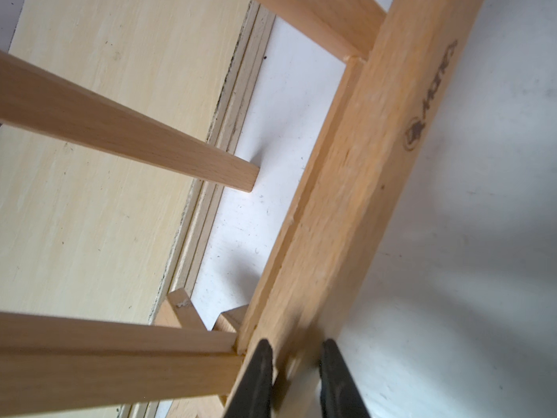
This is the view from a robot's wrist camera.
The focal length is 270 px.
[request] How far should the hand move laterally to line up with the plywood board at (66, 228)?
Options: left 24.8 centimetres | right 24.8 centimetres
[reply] left 24.8 centimetres
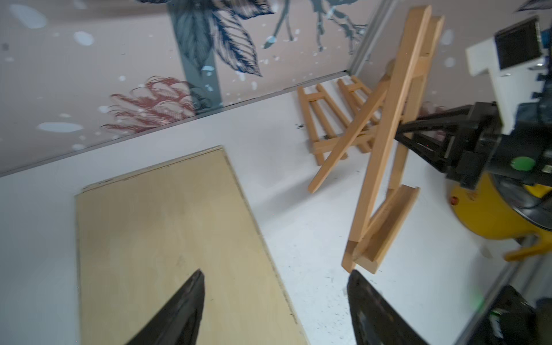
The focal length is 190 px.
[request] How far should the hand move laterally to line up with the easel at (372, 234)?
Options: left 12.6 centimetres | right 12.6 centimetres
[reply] right 12.6 centimetres
